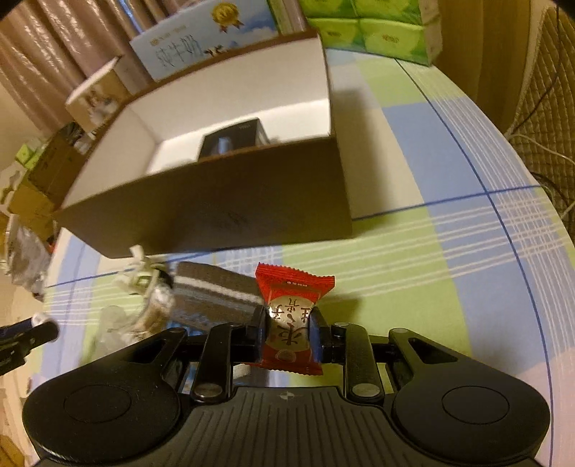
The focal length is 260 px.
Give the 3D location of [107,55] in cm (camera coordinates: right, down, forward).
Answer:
(-94.3, -101.3, 88.9)

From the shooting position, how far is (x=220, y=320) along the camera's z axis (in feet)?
0.65

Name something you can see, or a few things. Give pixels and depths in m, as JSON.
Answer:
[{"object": "red-wrapped sweet", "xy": [290, 320], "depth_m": 0.124}]

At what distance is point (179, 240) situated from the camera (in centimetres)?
26.6

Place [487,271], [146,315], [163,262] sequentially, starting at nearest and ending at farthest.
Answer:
[487,271], [146,315], [163,262]

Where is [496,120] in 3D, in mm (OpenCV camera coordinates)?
(685, -419, 599)

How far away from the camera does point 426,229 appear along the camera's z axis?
223mm

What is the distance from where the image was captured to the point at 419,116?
29.2 cm

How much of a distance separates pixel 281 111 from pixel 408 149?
0.20 meters

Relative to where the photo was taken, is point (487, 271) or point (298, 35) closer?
point (487, 271)

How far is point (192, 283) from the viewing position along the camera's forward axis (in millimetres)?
214

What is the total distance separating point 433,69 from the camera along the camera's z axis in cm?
33.9

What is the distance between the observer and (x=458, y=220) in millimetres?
216

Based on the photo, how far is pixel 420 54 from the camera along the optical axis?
32.8 cm

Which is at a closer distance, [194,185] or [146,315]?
[194,185]

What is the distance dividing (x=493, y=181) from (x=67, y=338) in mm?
600

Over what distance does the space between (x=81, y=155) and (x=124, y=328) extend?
135.8cm

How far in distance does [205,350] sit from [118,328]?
21.6cm
